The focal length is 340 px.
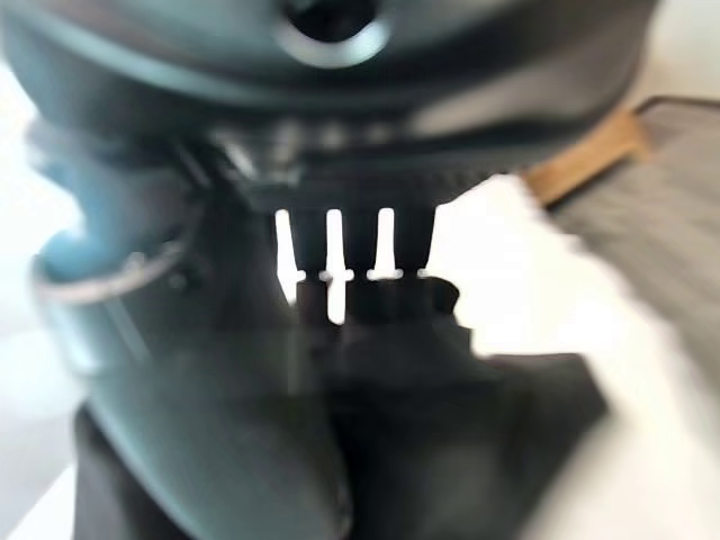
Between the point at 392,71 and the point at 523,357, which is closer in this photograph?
the point at 392,71

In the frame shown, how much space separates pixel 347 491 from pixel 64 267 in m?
0.066

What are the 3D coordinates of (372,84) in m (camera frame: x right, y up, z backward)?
(0.002, 0.028, -0.049)

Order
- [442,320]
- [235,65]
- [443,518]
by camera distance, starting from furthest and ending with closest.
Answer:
1. [442,320]
2. [443,518]
3. [235,65]

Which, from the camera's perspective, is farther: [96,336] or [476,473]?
[476,473]

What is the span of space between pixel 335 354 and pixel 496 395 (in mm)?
40

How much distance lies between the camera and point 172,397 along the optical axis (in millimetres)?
57

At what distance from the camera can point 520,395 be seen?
8.0cm

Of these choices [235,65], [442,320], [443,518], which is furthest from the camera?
[442,320]

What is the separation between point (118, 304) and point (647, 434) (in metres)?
0.232

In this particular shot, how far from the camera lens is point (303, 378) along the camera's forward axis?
66 millimetres

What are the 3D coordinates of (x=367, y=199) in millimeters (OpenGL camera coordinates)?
(2, 18, -74)

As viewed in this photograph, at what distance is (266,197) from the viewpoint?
67 millimetres

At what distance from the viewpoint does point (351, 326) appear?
10.4cm

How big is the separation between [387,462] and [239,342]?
4.1cm

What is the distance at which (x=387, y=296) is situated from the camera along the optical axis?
0.355 ft

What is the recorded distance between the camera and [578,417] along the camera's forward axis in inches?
3.09

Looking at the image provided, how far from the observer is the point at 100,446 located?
7.2 centimetres

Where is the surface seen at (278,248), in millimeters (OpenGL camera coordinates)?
(-18, 7, -74)

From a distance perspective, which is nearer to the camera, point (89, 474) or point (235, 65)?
point (235, 65)

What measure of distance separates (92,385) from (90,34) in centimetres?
5.1

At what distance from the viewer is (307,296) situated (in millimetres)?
115

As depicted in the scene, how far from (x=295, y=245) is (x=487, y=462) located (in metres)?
0.084
